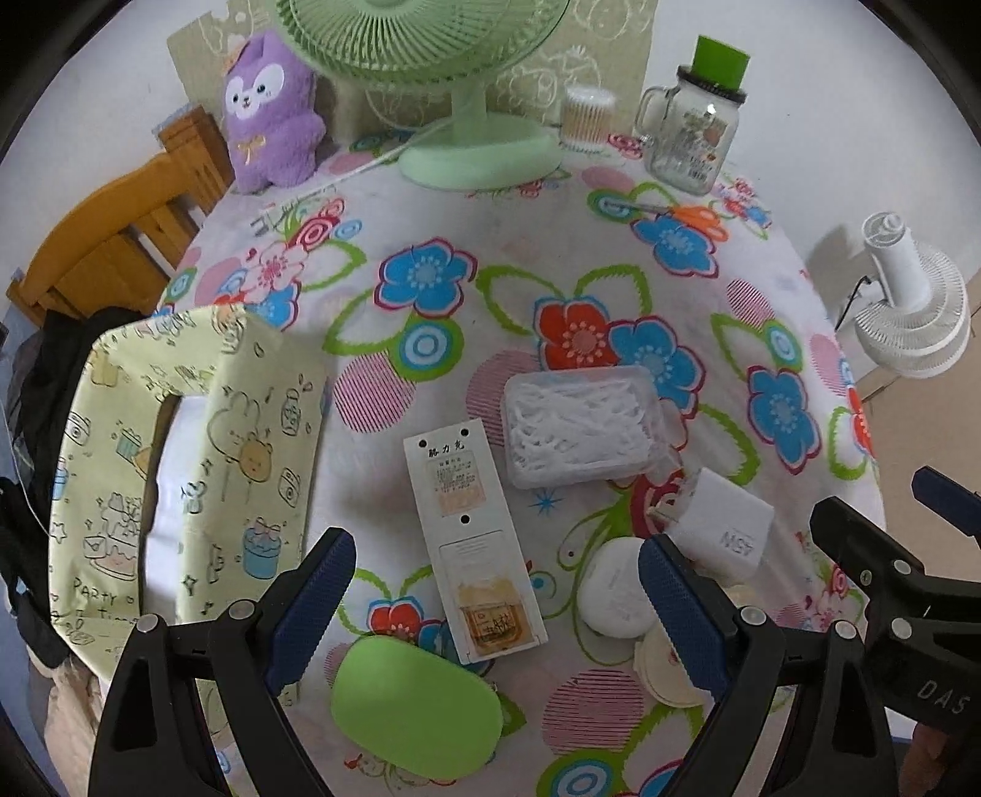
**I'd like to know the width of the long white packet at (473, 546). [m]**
My estimate is 0.044 m.

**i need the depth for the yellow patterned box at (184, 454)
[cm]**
20.4 cm, roughly.

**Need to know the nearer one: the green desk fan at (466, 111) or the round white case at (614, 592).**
The round white case, it seems.

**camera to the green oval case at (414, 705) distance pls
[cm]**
I'd estimate 15.1 cm.

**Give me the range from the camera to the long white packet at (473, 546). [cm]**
About 17.5 cm.

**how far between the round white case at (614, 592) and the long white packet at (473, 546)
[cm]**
That's roughly 7.5 cm.

